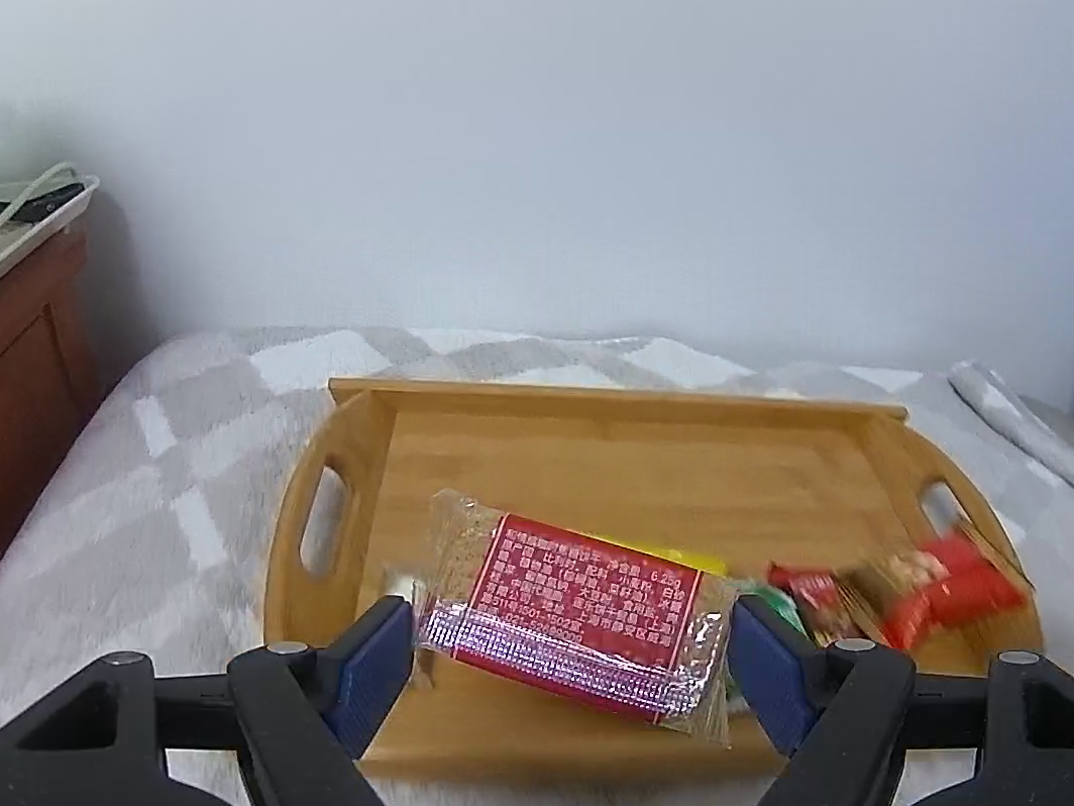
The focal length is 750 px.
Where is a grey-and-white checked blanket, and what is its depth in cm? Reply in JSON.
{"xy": [107, 500], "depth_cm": 39.2}
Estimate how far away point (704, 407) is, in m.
0.47
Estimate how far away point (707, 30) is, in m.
0.49
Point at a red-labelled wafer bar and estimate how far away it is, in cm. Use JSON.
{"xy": [581, 621], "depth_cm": 15.1}
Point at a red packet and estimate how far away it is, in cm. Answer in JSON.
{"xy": [950, 601], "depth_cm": 31.9}
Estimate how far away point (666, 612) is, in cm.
15.1
